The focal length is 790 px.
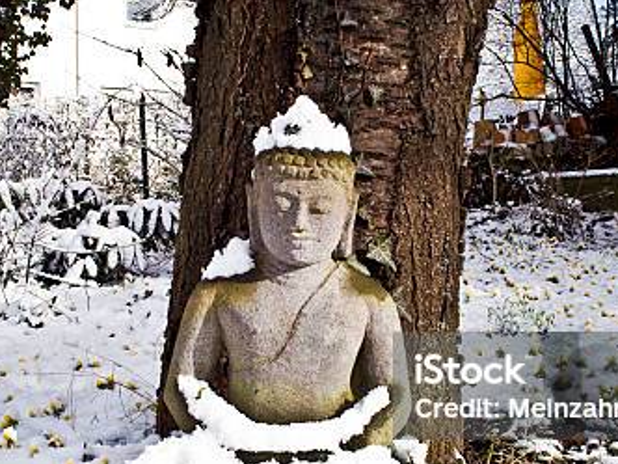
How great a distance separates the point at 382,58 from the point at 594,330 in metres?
2.80

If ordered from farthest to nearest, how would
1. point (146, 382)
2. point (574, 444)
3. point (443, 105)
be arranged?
point (146, 382) → point (574, 444) → point (443, 105)

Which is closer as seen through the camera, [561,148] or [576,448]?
[576,448]

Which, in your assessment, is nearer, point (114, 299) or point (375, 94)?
point (375, 94)

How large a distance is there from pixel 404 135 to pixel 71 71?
717 inches

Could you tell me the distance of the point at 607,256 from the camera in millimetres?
7768

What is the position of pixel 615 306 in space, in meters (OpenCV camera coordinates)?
(2.18, 0.53, 5.64)

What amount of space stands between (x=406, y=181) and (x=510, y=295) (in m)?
3.57

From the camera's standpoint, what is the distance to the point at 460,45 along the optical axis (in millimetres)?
2936

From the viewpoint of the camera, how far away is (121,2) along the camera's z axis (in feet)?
68.1

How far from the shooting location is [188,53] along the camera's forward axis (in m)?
3.20

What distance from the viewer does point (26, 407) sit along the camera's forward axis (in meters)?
3.76

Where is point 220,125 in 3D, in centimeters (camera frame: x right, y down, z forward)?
(-33, -39, 294)

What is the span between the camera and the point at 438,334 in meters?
2.99

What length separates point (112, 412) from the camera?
3.76 m

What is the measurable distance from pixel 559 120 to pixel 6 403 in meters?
9.80

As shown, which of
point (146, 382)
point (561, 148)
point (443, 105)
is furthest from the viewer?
point (561, 148)

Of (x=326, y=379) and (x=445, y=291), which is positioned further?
(x=445, y=291)

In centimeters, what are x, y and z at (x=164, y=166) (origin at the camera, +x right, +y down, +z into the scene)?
(-193, -87, 1051)

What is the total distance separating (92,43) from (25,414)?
17.7 metres

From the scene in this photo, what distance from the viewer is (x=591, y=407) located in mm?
3731

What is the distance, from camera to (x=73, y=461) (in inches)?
117

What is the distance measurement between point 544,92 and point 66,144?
1030cm
